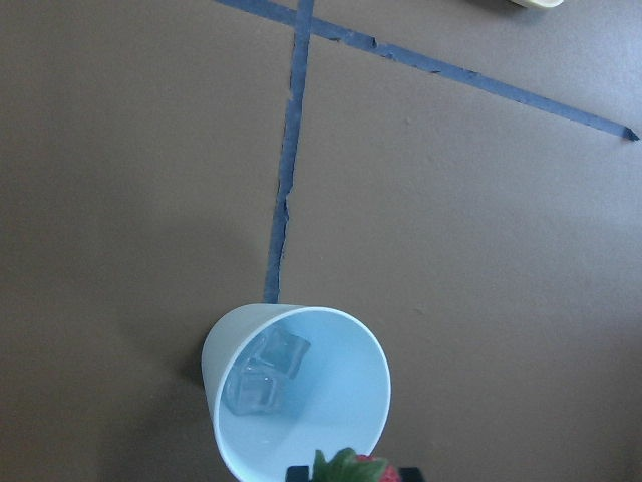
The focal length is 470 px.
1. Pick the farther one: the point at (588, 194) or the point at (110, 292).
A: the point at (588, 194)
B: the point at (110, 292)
A
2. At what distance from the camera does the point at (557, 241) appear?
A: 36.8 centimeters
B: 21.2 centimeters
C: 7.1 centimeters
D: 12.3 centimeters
A
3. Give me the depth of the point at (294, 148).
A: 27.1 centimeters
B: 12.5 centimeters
A
